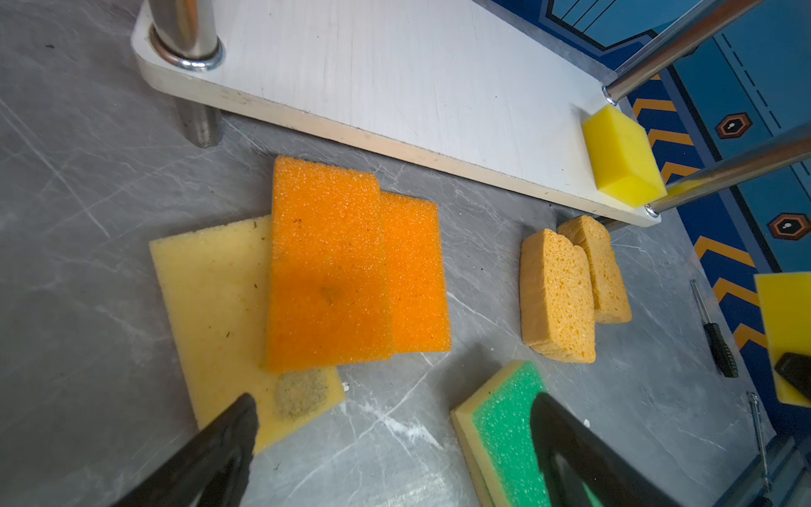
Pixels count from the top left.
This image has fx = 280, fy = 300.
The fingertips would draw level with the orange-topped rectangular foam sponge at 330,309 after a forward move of 2.6 in.
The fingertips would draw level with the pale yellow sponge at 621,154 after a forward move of 9.0 in.
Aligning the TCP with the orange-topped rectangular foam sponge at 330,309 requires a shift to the left.
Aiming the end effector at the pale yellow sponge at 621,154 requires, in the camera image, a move up.
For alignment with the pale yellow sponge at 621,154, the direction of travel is right.
